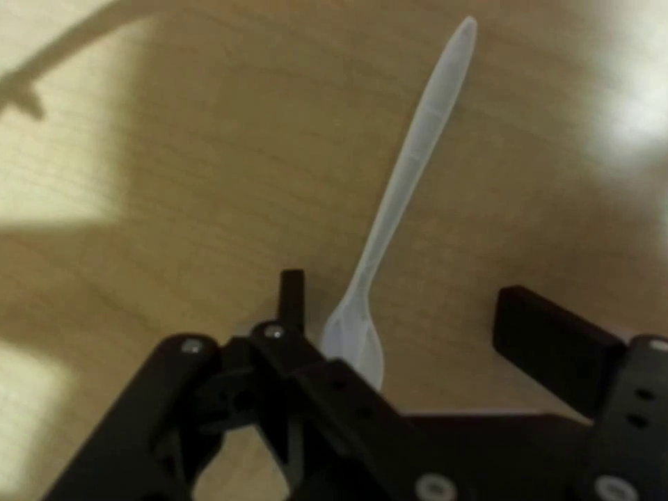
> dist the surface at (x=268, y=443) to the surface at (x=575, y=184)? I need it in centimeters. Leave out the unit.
11.9
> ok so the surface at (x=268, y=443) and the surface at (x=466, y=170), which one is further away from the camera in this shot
surface at (x=466, y=170)
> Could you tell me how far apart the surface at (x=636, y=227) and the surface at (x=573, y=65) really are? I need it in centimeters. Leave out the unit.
5.4
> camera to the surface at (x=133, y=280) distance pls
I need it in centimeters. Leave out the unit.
17.3
